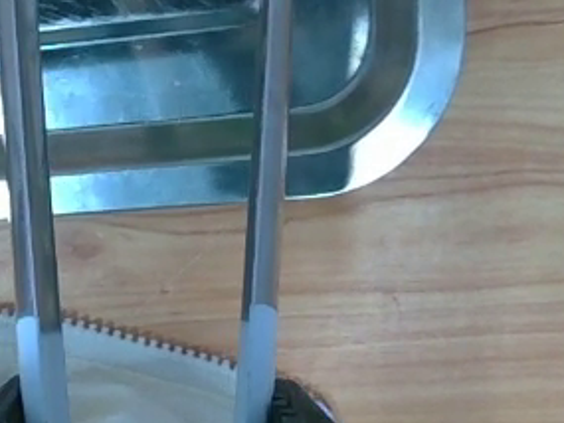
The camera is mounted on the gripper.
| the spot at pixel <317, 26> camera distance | 21.0 cm |
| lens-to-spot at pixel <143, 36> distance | 21.1 cm |
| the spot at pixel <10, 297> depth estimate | 22.8 cm |
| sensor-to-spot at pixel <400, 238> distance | 22.3 cm |
